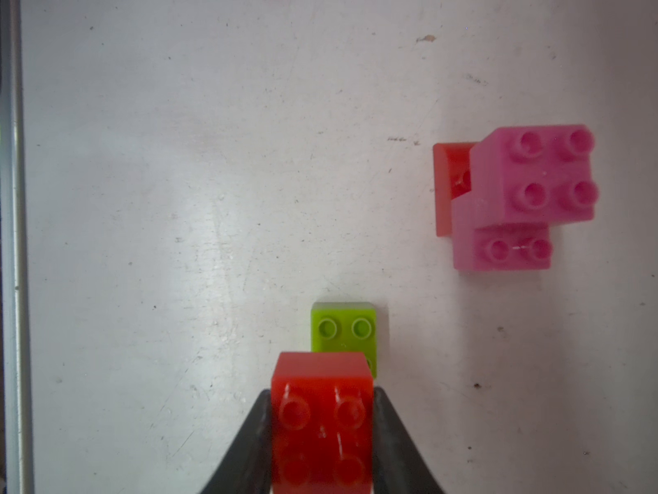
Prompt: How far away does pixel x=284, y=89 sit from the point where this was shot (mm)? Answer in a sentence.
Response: The camera sees pixel x=284, y=89 at a depth of 156 mm.

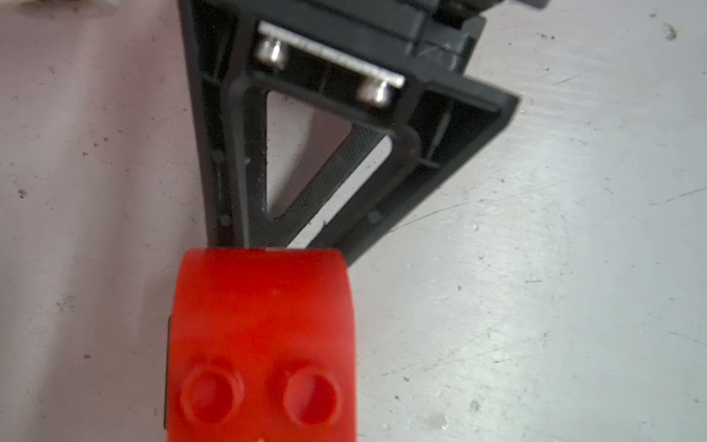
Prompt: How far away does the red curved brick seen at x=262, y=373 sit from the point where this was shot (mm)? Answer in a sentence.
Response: The camera sees the red curved brick seen at x=262, y=373 at a depth of 69 mm.

